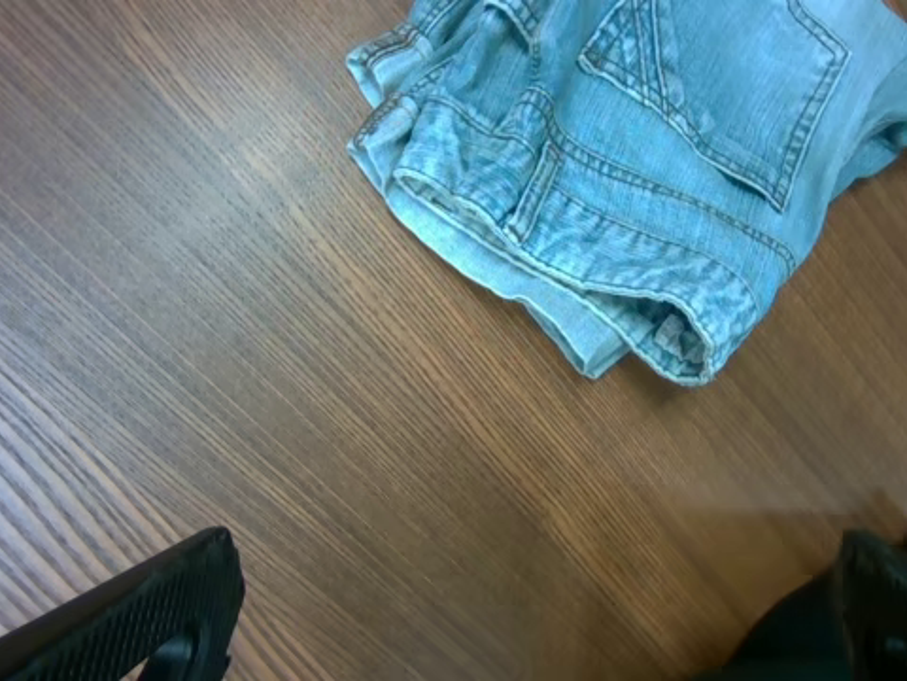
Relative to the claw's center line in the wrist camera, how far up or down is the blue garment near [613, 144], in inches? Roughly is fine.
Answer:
Up 1 inch
